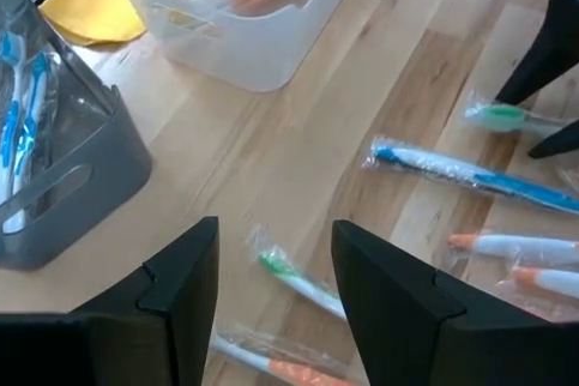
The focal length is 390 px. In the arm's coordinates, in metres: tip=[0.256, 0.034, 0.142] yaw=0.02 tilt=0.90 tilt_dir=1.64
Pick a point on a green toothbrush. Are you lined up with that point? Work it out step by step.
Green toothbrush: pixel (501, 118)
Going straight down, the gripper lands at: (274, 328)
Error right in the picture: about 0.149 m
Error up in the picture: about 0.116 m
Picture right, in the arm's axes = (cos(yaw), sin(yaw)) = (cos(0.02), sin(0.02)) = (1.000, 0.020)
Picture up, in the arm's axes = (-sin(yaw), cos(yaw)) = (-0.020, 1.000)
Move = error right * picture right + error up * picture up = 0.149 * (1.000, 0.020) + 0.116 * (-0.020, 1.000) = (0.147, 0.119) m
Goal = tip + move = (0.256, 0.034) + (0.147, 0.119) = (0.403, 0.153) m
Length of the move = sqrt(0.147^2 + 0.119^2) = 0.189 m
Lined up (within 0.02 m)? 0.189 >= 0.02, so no
